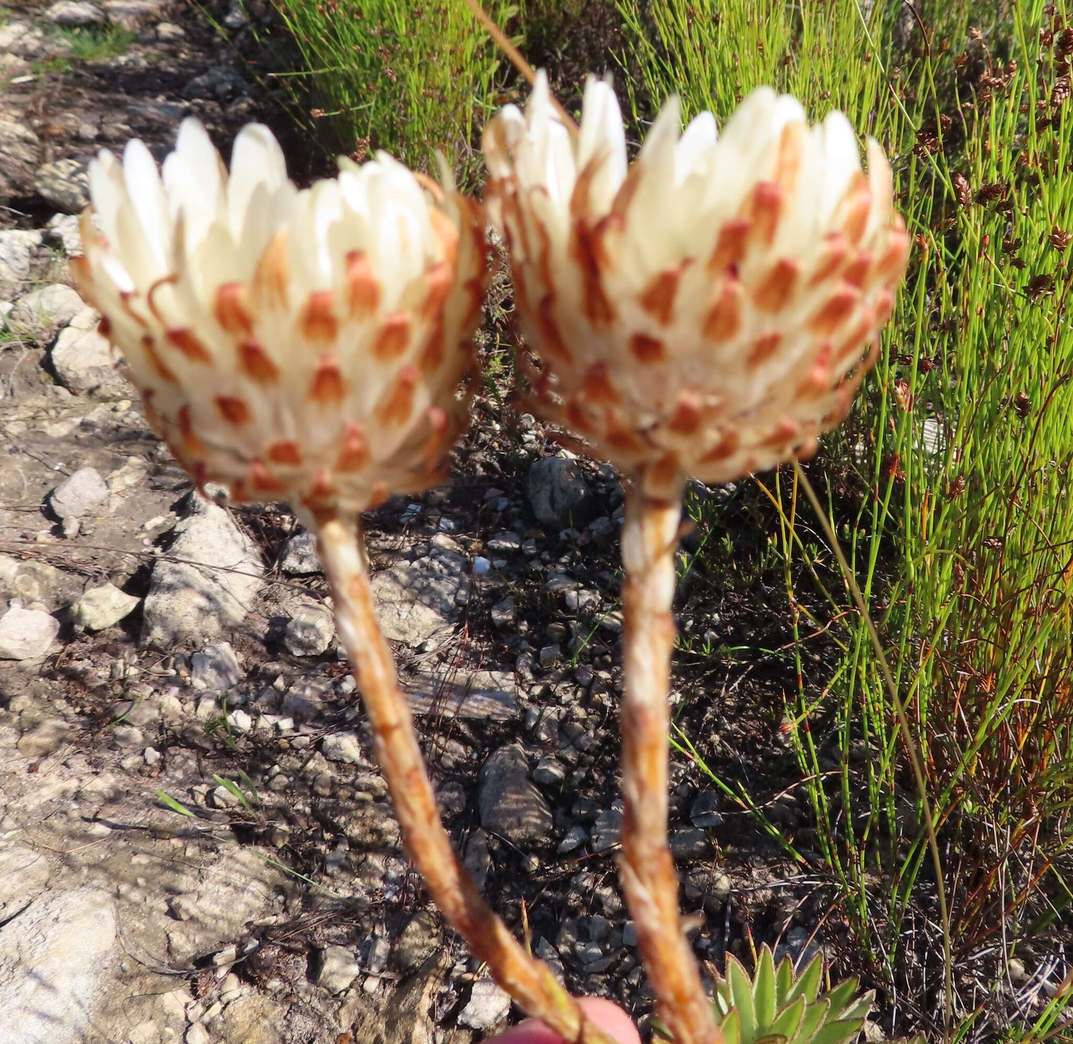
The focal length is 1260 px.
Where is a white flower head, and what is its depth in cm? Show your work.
Pixel: (693, 277)
Edge pixels: (490, 180), (870, 361)
Apparent span = sqrt((870 - 490)^2 + (361 - 180)^2) = 421 px
Actual span: about 4.0 cm
Depth = focal length * actual span / apparent span = 1260 * 4.0 / 421 = 12.0 cm
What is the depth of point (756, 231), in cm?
11.4
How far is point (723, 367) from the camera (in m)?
0.118
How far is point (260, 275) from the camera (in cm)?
11.5
